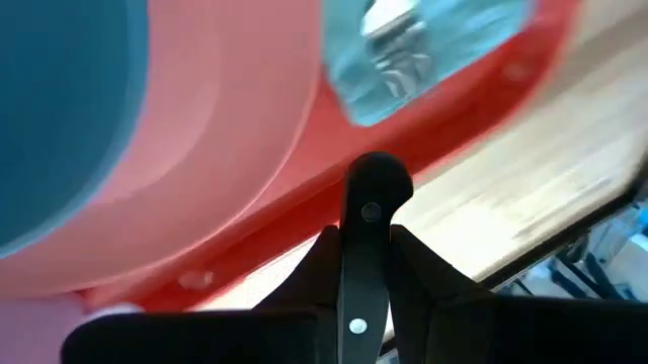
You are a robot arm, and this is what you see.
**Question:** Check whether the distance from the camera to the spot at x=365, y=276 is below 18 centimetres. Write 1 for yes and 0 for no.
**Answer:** 1

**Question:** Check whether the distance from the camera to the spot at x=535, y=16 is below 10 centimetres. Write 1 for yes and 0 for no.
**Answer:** 0

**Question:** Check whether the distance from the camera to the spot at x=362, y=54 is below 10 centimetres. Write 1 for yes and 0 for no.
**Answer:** 0

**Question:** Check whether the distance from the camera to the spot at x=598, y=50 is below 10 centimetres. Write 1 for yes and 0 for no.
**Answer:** 0

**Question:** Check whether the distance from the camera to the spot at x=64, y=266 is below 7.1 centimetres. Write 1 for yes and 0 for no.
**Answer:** 0

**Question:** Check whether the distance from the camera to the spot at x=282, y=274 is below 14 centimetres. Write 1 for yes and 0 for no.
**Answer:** 0

